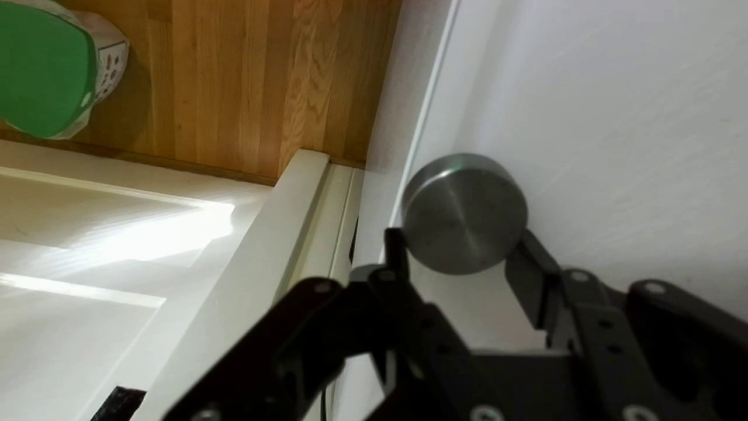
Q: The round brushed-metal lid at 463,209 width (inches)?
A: 1.7
